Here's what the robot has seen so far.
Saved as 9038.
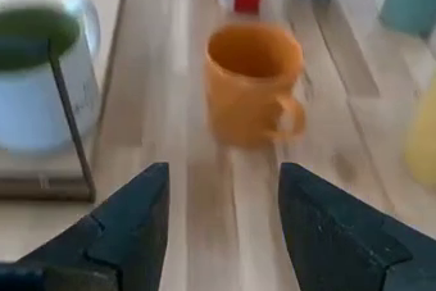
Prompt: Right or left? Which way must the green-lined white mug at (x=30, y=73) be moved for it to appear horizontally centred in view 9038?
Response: right

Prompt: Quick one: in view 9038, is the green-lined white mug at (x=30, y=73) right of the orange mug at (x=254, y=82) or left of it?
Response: left

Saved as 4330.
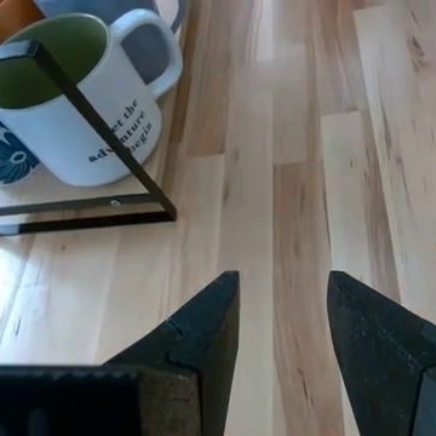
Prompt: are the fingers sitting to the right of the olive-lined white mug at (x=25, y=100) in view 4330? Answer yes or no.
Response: yes

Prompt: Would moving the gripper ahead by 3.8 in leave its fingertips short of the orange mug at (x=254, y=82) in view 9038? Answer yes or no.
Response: yes

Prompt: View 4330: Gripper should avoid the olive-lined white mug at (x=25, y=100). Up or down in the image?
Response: down

